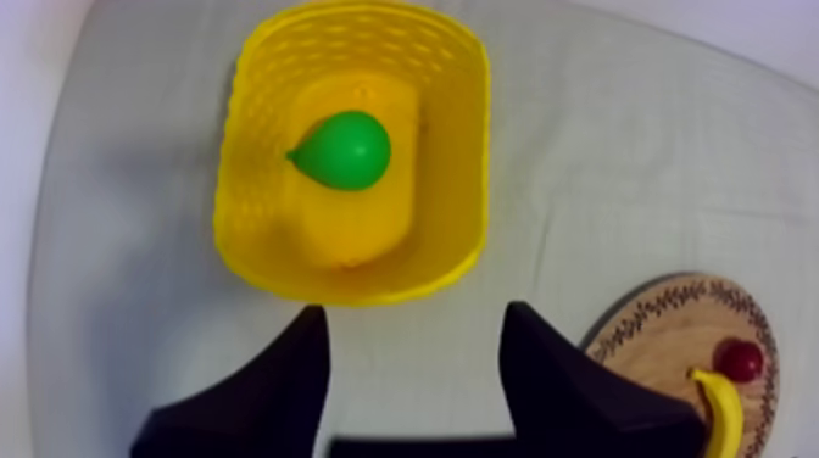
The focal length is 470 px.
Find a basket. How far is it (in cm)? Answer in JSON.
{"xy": [368, 247], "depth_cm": 42.6}
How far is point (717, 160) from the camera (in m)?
0.469
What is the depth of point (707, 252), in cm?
45.4
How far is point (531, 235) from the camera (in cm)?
44.6
